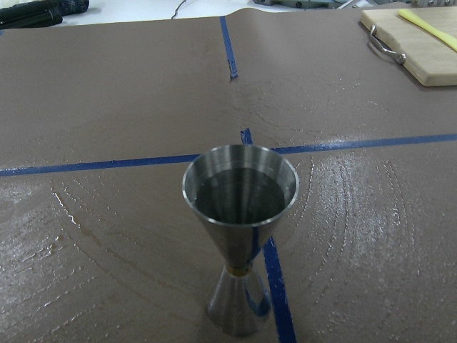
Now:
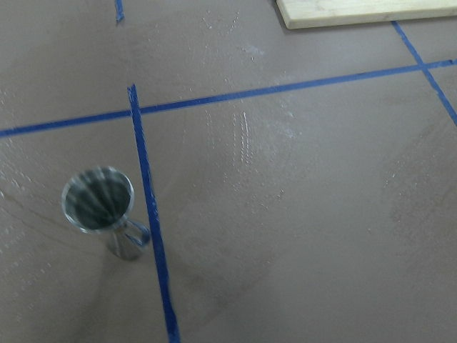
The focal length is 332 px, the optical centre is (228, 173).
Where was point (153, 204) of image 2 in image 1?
[275, 257]
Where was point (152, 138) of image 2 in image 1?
hidden
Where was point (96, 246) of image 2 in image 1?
[188, 309]
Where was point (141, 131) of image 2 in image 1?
hidden
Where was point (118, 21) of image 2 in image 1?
[232, 78]
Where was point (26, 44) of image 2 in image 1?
[139, 94]
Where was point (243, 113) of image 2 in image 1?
[387, 160]
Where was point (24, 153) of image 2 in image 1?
[116, 185]
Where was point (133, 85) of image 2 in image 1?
[247, 129]
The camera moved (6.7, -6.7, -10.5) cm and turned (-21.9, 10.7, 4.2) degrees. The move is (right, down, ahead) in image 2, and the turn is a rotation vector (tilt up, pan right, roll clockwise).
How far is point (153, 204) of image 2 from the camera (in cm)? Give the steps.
Same point in image 1: (275, 257)
Lens distortion: small
Without the rotation = (275, 257) rotated by (21.9, -10.7, -4.2) degrees = (213, 126)
Parallax in y = 126 − 204 = -78 px
Pixels from centre = 126 − 173 = -47 px
Depth = (focal length × move down − pixels from centre × move ahead) / parallax = (332 × (-6.7) − (-47) × (-10.5)) / (-78) = (-2224.4 − 493.5) / (-78) = -2717.9 / (-78) = 34.8 cm
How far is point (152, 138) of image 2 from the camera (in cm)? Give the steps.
Same point in image 1: hidden, so can't triangulate
Depth ≈ 38.7 cm
